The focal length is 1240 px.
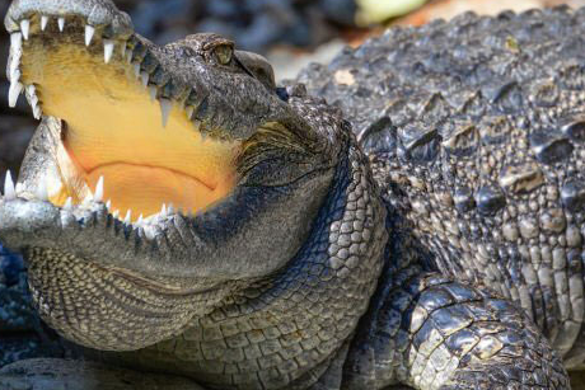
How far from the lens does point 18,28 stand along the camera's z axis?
2450 millimetres

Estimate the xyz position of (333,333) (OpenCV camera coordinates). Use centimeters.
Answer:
(11, 36, 323)

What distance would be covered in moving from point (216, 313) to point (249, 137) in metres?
0.49

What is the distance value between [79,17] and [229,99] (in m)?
0.50

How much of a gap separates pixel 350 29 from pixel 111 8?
4.42 m

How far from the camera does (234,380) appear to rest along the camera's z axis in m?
3.27

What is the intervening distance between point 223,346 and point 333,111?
2.26 feet

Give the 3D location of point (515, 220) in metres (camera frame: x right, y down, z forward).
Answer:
(0.63, 0.07, 3.50)

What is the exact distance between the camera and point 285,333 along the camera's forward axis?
3188 mm

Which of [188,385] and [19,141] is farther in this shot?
[19,141]

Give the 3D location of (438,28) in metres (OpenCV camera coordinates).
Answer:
(0.47, -0.54, 3.99)

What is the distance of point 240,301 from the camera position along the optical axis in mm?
3112

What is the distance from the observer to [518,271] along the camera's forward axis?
3.51 metres

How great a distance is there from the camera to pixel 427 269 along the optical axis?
342 cm

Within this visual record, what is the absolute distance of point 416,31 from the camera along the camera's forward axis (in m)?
4.00

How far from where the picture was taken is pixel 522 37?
3874 millimetres

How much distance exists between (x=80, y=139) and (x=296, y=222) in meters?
0.60

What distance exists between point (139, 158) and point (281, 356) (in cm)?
70

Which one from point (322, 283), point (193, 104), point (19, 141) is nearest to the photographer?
point (193, 104)

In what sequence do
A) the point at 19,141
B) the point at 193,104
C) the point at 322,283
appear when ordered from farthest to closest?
1. the point at 19,141
2. the point at 322,283
3. the point at 193,104

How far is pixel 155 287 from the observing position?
281 cm

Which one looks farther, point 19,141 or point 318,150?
point 19,141

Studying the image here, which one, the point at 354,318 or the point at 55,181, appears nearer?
the point at 55,181
